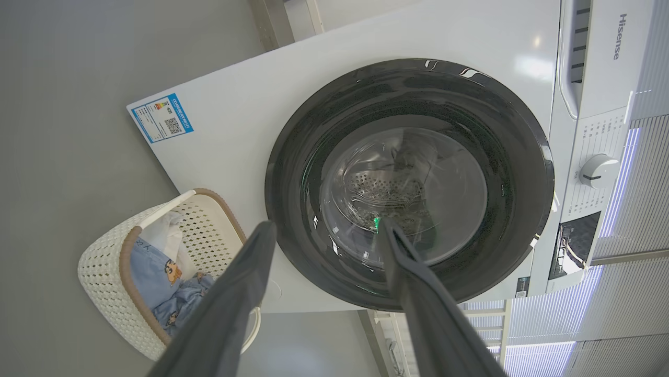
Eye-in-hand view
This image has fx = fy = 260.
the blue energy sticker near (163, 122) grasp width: 65 mm
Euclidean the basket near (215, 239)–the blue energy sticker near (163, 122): 236 mm
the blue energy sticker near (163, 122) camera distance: 440 mm
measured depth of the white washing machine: 384 mm
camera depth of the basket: 511 mm
